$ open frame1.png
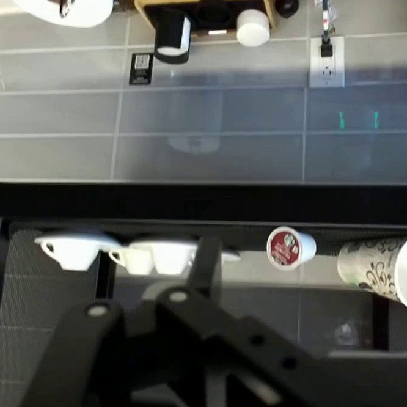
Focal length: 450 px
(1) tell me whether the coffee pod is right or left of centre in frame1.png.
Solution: right
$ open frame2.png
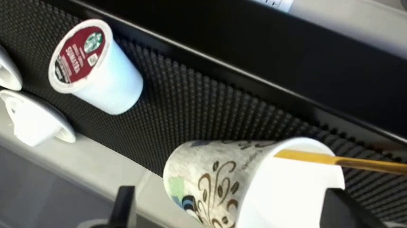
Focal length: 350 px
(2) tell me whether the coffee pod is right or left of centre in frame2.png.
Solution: left
